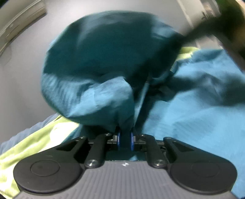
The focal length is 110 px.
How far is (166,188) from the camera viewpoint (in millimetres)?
40

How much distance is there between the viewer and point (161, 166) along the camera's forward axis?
58 mm

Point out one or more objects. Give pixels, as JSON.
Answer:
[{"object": "lime green blanket", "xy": [30, 145]}, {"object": "large teal garment", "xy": [191, 107]}]

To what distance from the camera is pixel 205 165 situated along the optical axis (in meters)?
0.048

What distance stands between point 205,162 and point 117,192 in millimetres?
56

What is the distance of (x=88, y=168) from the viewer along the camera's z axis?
2.27 inches

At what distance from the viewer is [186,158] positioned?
0.197 feet

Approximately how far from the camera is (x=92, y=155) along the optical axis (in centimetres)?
6.8

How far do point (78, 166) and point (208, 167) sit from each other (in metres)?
0.078

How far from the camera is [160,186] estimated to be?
0.043 metres

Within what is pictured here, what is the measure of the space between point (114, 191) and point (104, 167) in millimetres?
19

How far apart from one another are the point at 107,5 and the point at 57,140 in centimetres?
125.1

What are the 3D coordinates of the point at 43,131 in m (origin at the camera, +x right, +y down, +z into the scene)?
(-0.294, 0.108, 0.326)

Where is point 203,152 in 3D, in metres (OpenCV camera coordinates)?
(0.057, 0.037, 0.061)

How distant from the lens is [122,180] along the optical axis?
0.160 ft
